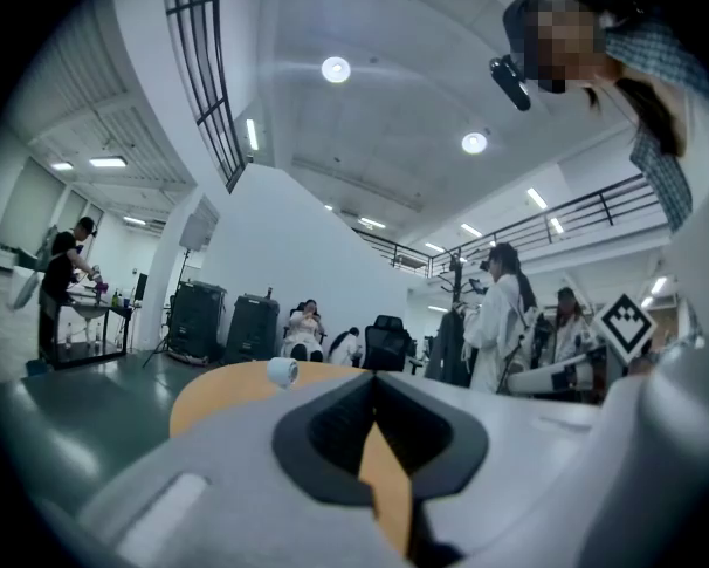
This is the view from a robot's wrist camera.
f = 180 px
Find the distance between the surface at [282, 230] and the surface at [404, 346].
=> ~248 centimeters
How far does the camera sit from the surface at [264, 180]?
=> ~271 centimeters
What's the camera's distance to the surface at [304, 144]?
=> ~422 centimeters
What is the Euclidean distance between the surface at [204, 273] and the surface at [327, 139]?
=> ~436 centimeters
